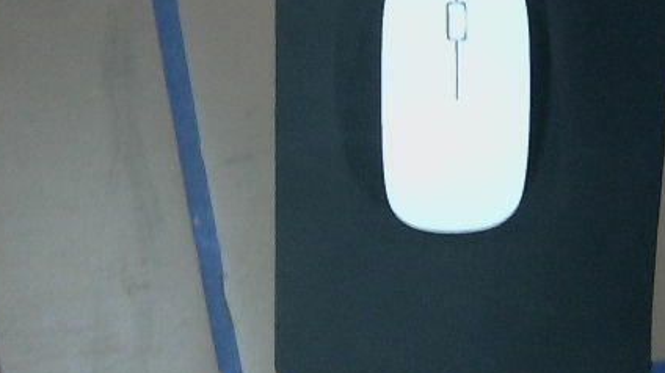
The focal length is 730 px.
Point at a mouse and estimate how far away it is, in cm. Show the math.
Position in the image: (454, 82)
Endpoints: (381, 92), (529, 92)
Apparent size = 529 - 381 = 148 px
Real size ≈ 5.9 cm
Depth = focal length * real size / apparent size = 730 * 5.9 / 148 = 29.1 cm
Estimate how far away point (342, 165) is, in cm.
30.7
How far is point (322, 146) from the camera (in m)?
0.31
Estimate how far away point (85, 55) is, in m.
0.30
